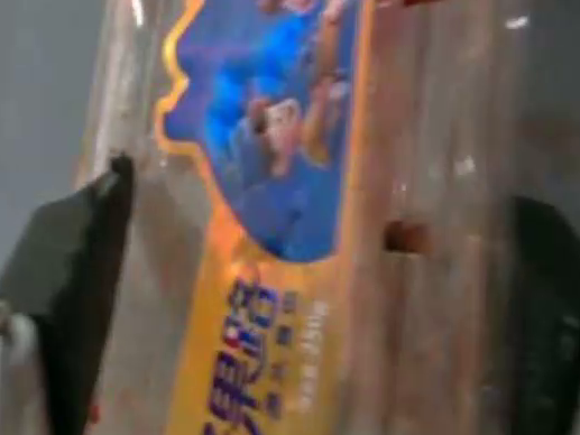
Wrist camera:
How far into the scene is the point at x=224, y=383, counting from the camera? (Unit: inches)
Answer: Looks like 4.5 in.
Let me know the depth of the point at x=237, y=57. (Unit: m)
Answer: 0.127 m or so.
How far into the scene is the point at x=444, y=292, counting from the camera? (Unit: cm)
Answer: The camera is 10.8 cm from the point at x=444, y=292.
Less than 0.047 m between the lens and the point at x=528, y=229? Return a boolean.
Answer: false
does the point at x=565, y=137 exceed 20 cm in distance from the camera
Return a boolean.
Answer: false
